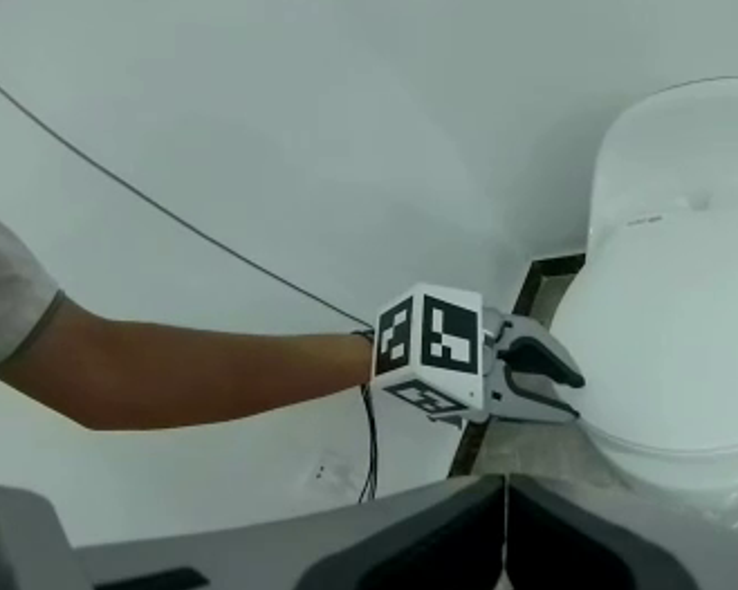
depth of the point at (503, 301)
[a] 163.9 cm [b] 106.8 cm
[b]
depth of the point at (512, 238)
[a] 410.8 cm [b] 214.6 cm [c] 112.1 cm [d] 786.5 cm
[c]
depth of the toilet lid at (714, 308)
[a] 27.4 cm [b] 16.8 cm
[a]
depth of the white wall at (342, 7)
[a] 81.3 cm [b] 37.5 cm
[a]
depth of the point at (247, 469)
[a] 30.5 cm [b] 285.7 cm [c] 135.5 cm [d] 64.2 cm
[d]
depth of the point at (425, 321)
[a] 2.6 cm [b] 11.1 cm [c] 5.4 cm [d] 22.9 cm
[d]
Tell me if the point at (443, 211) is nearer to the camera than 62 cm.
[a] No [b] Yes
[a]
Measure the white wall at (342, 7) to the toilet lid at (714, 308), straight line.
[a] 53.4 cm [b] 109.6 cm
[b]
